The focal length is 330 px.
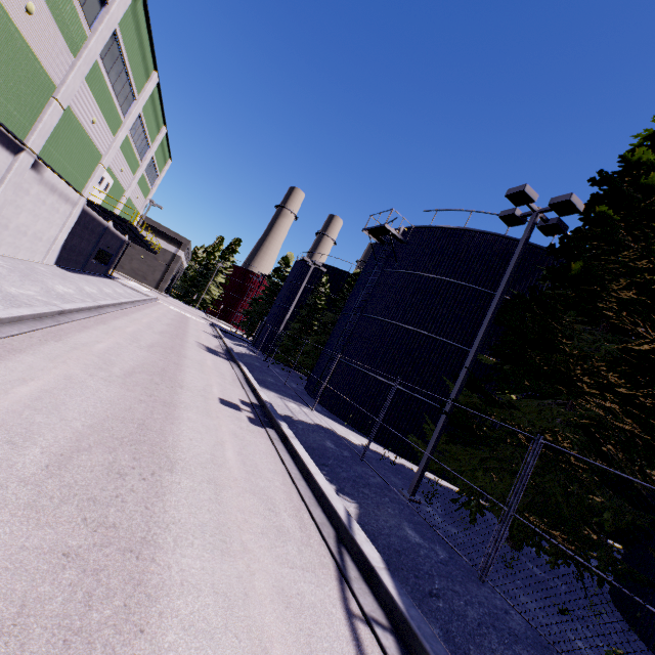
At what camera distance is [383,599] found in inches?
178

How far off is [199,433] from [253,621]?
4510 mm

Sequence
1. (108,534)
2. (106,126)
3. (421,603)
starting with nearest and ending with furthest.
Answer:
(108,534) → (421,603) → (106,126)

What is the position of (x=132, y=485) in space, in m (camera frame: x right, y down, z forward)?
(-2.68, 2.17, 4.50)

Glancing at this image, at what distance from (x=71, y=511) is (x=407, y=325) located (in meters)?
15.8

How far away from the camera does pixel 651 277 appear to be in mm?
8172

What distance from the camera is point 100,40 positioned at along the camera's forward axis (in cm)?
1525

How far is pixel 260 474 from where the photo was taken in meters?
6.77

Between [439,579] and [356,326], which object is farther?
[356,326]

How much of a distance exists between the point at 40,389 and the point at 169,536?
3992mm

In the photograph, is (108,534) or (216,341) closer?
(108,534)

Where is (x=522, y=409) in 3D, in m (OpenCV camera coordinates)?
(6.21, 2.63, 10.44)

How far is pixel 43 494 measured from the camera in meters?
3.63

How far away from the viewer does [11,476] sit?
3.67 m

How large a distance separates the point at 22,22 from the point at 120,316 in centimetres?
1137

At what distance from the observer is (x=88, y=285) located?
22.1 meters

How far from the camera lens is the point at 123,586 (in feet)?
10.0

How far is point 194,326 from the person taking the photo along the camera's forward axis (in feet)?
99.5

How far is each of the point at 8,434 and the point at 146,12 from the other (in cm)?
2347

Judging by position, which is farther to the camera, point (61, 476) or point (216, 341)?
point (216, 341)

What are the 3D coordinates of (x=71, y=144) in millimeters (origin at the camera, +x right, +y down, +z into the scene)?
(-13846, -9866, 17688)

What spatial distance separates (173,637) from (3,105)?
1809cm

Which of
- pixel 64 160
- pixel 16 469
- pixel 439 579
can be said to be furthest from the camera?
pixel 64 160
